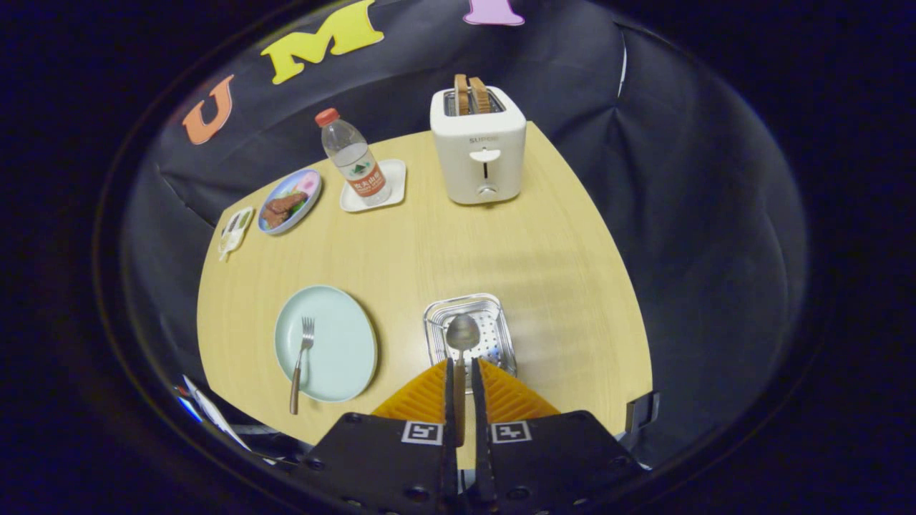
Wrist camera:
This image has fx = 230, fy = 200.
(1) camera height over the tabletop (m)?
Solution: ~0.302 m
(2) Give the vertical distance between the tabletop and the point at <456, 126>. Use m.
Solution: ~0.170 m
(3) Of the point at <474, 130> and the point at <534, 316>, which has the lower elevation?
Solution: The point at <534, 316>
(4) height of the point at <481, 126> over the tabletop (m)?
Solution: ~0.170 m
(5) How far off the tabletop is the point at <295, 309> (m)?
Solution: ~0.016 m
